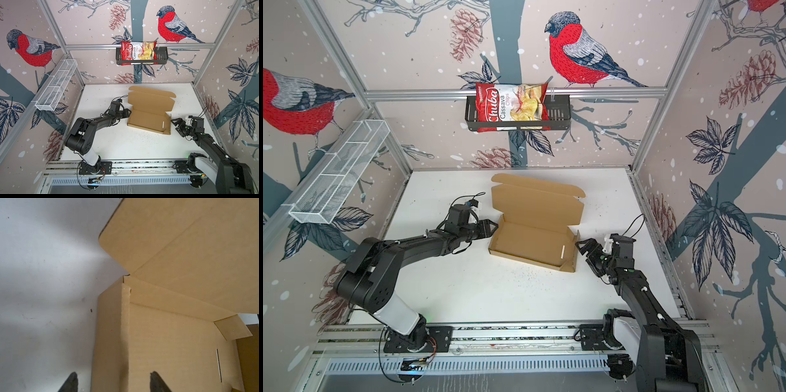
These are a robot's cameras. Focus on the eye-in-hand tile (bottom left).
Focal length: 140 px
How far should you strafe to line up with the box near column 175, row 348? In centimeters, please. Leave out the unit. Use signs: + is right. 9.6
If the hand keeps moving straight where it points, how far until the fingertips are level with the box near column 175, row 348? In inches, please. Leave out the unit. 3.9
